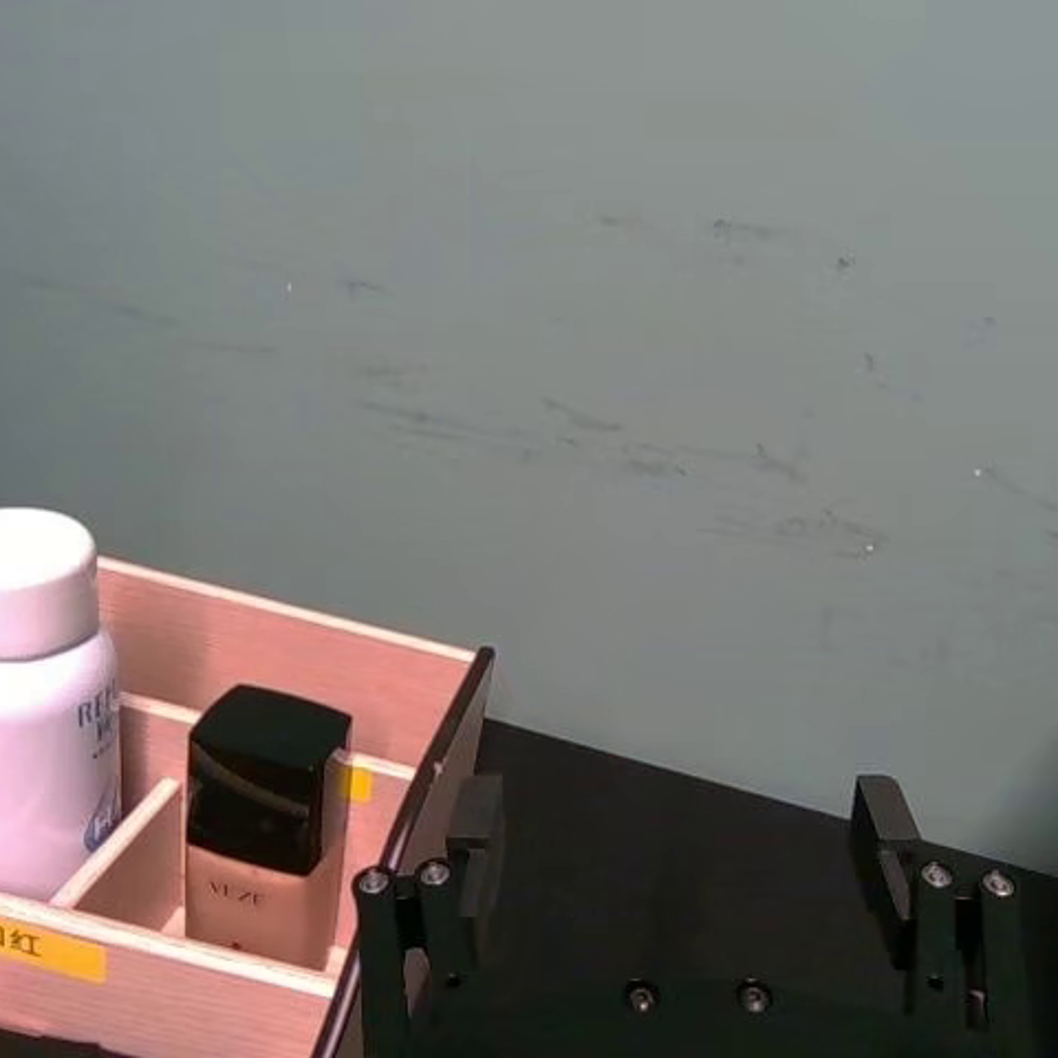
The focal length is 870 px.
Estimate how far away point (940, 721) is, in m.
0.47
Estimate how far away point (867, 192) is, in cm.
37.7
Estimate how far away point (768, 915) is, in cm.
40.6
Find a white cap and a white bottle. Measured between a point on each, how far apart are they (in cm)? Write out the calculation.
White cap: pixel (18, 600), depth ≈ 20.6 cm
White bottle: pixel (29, 699), depth ≈ 21.5 cm
Gap in the image plane ≈ 2.6 cm
Depth gap = 21.5 − 20.6 = 0.9 cm
Distance = √(gap in the image plane² + depth gap²) = √(2.6² + 0.9²) = 2.8 cm
